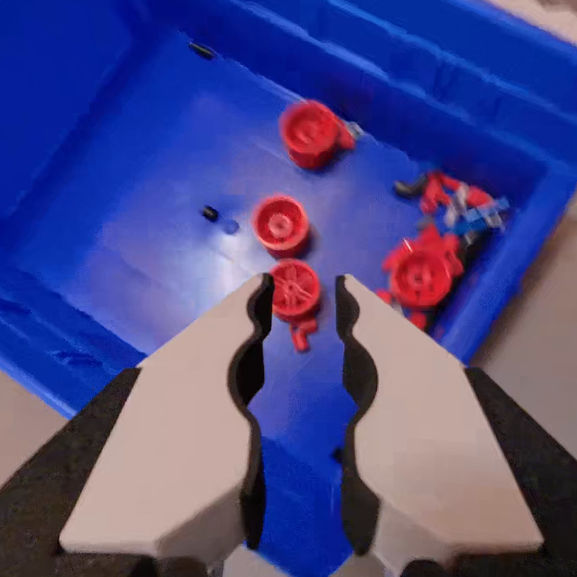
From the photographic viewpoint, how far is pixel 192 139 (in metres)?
0.30

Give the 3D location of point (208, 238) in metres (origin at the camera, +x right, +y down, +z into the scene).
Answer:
(-0.048, -0.028, 0.282)

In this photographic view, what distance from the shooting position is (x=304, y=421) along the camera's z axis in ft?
0.82

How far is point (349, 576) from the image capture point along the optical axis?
226mm

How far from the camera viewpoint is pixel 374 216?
270 mm

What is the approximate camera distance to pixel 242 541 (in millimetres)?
71

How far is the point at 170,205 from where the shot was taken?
11.48 inches

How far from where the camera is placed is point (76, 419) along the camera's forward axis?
83 millimetres

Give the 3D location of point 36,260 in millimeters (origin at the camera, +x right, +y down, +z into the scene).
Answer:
(-158, -16, 296)

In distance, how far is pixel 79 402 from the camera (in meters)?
0.17

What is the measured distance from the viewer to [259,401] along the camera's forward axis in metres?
0.26

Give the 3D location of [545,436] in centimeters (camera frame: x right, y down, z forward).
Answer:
(4.6, 2.6, 7.7)
